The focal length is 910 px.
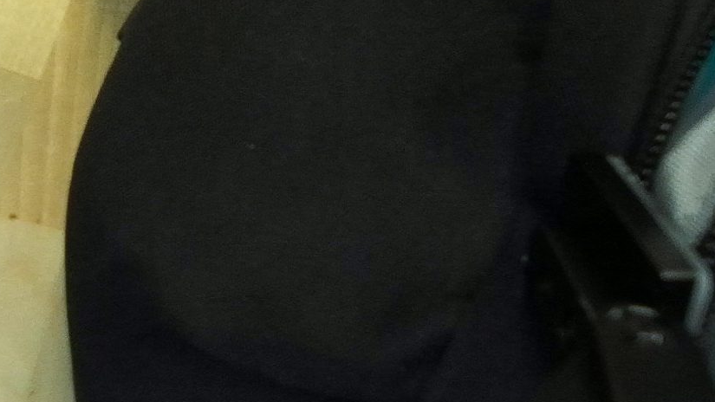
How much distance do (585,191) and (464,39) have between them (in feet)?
0.17

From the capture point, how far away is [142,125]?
0.22 metres

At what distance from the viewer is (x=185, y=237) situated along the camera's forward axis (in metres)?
0.21

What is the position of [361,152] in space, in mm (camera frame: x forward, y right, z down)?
(197, 1, -10)

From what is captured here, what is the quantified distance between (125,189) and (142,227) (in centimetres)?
1.1

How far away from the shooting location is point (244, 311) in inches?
7.92

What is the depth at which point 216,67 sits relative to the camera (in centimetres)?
21.1

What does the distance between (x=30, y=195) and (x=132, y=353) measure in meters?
0.06

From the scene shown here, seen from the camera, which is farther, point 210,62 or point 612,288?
point 210,62

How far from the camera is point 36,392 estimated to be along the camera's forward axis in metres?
0.27

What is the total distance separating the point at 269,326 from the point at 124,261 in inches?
1.73

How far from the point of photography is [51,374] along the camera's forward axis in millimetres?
270

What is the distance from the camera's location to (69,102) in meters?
0.25

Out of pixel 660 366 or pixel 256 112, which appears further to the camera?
pixel 256 112

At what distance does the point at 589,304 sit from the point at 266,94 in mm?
99

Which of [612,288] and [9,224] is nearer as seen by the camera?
[612,288]

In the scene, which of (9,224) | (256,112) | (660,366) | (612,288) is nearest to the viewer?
(660,366)

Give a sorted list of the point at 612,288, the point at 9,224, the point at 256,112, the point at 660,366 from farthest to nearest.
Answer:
the point at 9,224 → the point at 256,112 → the point at 612,288 → the point at 660,366

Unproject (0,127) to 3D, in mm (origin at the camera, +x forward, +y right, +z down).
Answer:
(242, -98, -20)

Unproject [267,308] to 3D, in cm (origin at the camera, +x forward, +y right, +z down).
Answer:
(20.0, -2.0, 2.4)

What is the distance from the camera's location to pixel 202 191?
210 mm

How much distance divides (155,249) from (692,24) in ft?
0.41

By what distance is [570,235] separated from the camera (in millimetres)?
156
